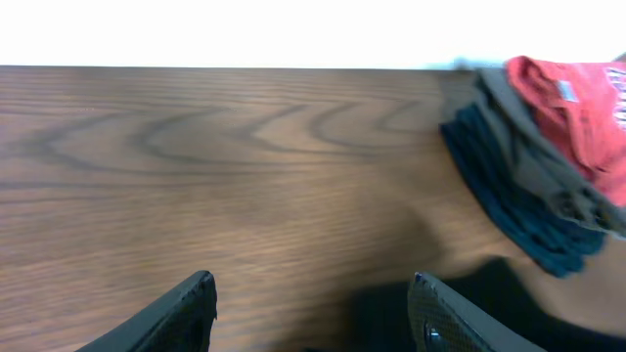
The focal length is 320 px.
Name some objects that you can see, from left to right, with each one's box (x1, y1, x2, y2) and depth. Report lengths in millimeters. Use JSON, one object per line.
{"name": "dark blue folded cloth", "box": [440, 105, 605, 278], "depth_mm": 432}
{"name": "gray folded cloth", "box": [475, 68, 626, 239], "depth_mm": 401}
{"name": "red folded cloth", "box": [507, 57, 626, 206], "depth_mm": 411}

